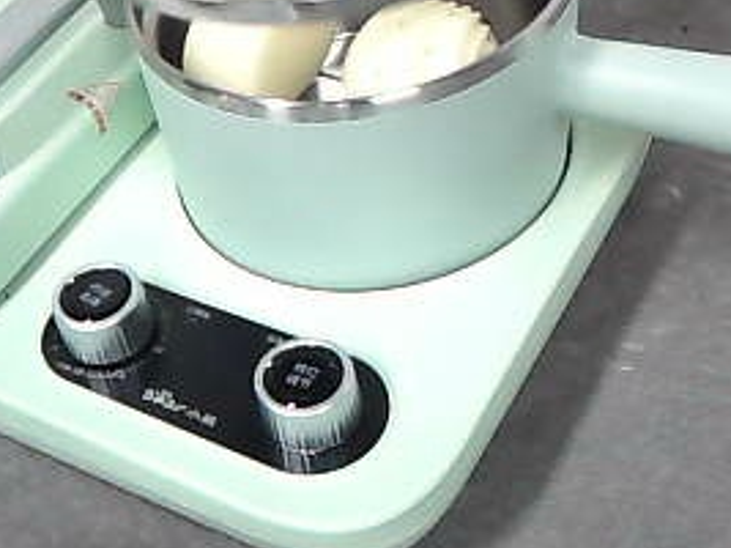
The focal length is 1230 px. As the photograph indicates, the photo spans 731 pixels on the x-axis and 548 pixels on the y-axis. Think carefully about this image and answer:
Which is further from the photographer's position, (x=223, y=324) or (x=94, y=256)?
(x=94, y=256)

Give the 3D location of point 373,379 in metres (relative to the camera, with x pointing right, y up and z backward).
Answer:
(0.003, -0.035, -0.412)

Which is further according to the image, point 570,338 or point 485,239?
point 570,338

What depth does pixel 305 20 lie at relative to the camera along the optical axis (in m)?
0.429

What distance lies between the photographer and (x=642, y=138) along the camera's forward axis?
1.587ft

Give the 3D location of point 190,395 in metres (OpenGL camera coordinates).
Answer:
(-0.059, -0.042, -0.416)

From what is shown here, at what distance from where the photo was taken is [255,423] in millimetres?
405

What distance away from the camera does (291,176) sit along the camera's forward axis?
40.7cm

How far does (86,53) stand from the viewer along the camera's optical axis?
484 mm

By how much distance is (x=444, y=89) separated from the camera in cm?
38.6

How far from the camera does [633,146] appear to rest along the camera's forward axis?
0.478m

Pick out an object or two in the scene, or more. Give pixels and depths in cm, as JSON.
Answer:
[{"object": "ribbed bun", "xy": [422, 47], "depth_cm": 42.2}, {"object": "small steamer", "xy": [370, 154], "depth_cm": 39.6}, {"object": "smooth cream bun", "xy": [258, 34], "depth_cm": 43.8}]

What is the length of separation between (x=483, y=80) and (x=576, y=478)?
147 mm

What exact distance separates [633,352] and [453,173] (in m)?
0.117

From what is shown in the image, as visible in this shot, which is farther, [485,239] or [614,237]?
[614,237]

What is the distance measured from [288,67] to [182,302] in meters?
0.093

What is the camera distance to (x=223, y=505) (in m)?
0.391

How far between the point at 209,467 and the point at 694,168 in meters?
0.261
